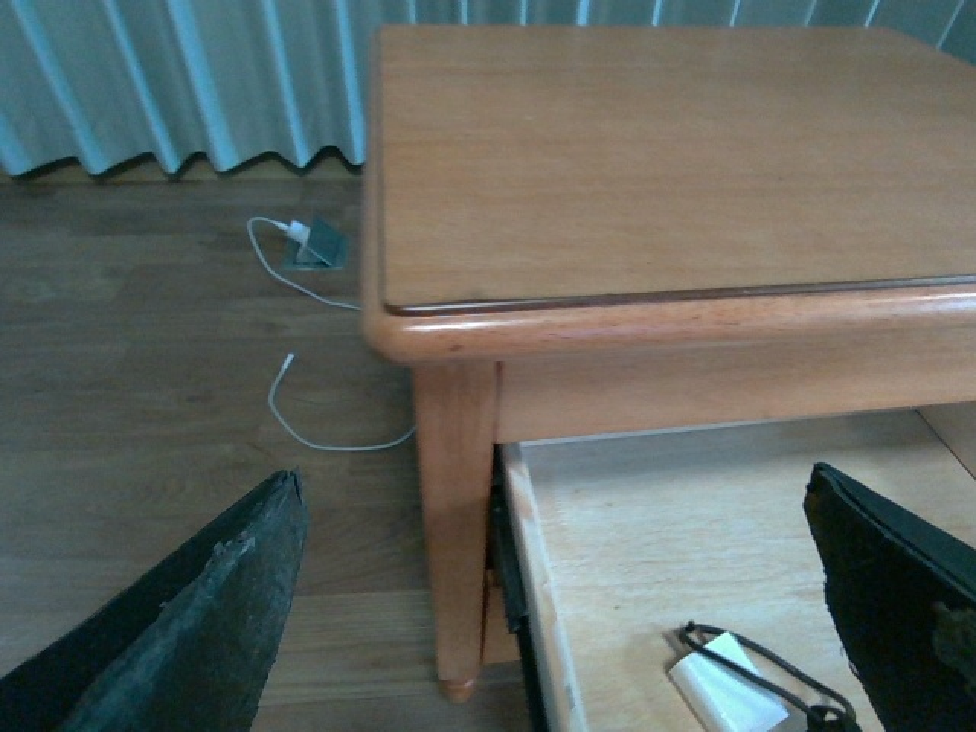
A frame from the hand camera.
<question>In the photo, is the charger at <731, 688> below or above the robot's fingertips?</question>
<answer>below</answer>
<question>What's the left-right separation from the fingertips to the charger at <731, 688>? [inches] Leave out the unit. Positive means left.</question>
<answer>-4.6</answer>
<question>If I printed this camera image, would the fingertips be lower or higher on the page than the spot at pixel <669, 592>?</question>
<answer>higher</answer>
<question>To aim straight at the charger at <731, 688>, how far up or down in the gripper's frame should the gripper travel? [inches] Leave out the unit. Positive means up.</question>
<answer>-8.9</answer>
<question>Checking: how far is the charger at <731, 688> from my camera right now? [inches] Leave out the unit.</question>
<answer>12.2</answer>
